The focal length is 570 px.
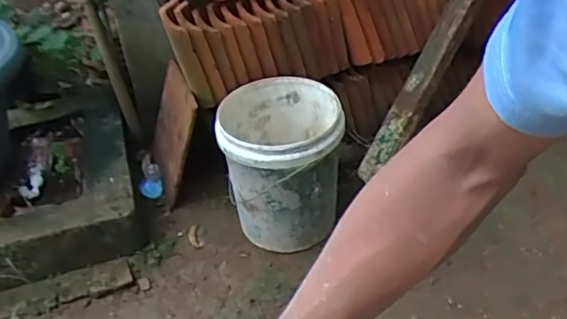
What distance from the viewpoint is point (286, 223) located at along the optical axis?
1420mm

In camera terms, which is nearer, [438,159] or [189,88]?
[438,159]

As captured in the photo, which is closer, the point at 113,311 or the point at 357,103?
the point at 113,311

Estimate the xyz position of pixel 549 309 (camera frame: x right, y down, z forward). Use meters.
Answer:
(0.613, 0.346, 1.321)

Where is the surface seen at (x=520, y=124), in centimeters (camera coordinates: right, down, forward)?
(13.1, -2.0, 31.7)

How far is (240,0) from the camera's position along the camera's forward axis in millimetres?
1414

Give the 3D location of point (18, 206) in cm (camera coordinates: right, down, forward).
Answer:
(-71.7, 12.9, 155.0)

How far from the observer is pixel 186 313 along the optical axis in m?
1.390

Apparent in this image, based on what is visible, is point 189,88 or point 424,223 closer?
point 424,223

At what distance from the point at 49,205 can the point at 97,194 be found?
0.131m

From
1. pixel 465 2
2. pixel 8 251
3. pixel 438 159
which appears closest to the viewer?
pixel 438 159

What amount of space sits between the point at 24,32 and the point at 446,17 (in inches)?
50.18

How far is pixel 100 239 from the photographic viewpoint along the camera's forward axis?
1.473 metres

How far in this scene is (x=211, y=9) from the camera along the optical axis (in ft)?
4.621

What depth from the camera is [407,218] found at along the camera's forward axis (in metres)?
0.399

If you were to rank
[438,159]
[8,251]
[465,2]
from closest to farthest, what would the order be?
[438,159], [8,251], [465,2]

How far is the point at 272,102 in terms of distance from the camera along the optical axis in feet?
4.897

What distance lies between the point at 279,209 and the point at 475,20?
0.797 metres

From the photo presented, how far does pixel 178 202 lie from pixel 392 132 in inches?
25.52

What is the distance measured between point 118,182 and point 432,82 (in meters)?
0.910

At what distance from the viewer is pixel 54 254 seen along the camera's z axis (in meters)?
1.426

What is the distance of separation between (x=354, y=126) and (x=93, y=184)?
78.4cm

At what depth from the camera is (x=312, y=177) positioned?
4.477 ft
